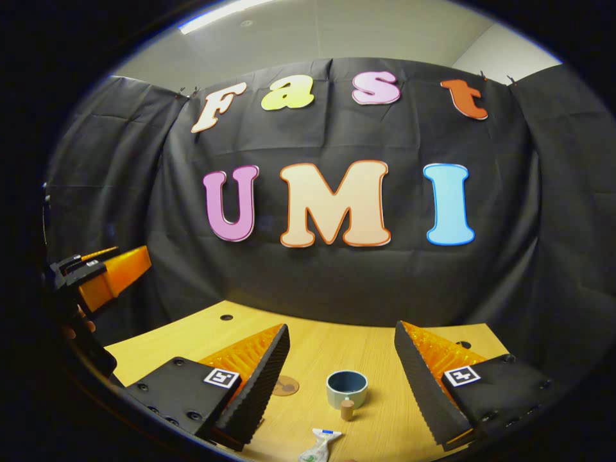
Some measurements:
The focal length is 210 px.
<question>Tell me the distance from the camera to pixel (409, 328). (in m) Use a full sentence.</question>
<answer>Relative to the camera, pixel (409, 328) sits at a depth of 0.111 m.</answer>
<question>Is pixel (376, 165) in excess of 0.38 m from the lens?</question>
<answer>yes</answer>
<question>how much further is pixel (210, 128) than pixel (352, 179) from the cam
(in m) Use a full sentence.</question>
<answer>The camera's distance to pixel (210, 128) is greater than its distance to pixel (352, 179) by 0.166 m.</answer>
<question>So how far is pixel (489, 111) from pixel (376, 165), in m? Use a full sentence.</question>
<answer>The straight-line distance between pixel (489, 111) and pixel (376, 165) is 0.674 m.</answer>
<question>What's the z-distance of pixel (489, 111) from the camera, in m? Use a full sentence.</question>
<answer>The depth of pixel (489, 111) is 0.486 m.</answer>
<question>From this vantage point, how far off is pixel (263, 221), in m? Use a full sentence.</question>
<answer>Measured from the camera, pixel (263, 221) is 0.768 m away.</answer>
<question>If I'm looking through this camera, how far away is pixel (326, 203), in m? Use a full sentence.</question>
<answer>The distance between the lens and pixel (326, 203) is 0.695 m.</answer>
